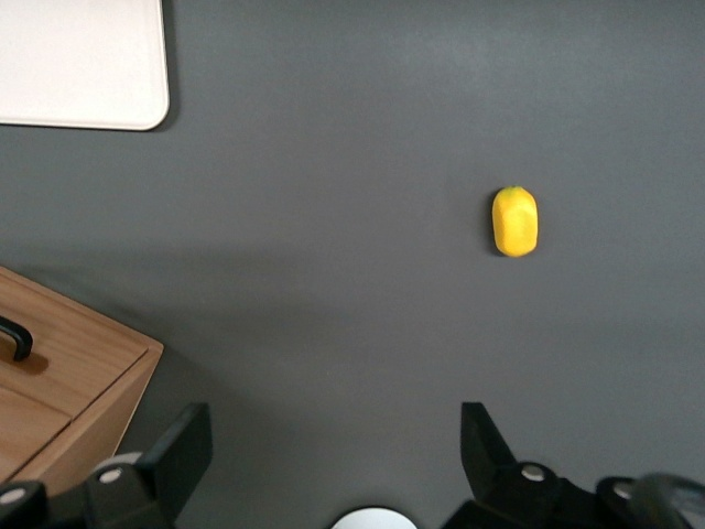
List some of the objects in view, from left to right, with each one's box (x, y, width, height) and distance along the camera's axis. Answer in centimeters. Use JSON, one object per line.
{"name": "wooden drawer box", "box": [0, 268, 163, 226], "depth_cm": 40.7}
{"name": "white tray", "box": [0, 0, 169, 130], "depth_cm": 45.8}

